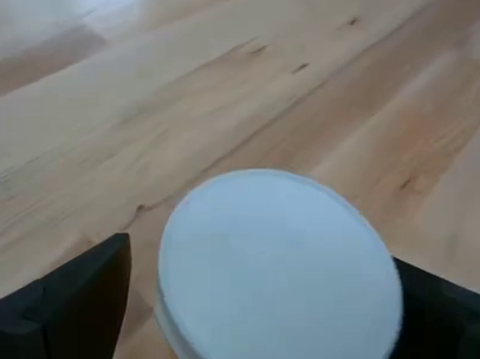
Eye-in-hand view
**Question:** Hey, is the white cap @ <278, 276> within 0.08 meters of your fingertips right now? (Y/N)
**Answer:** Y

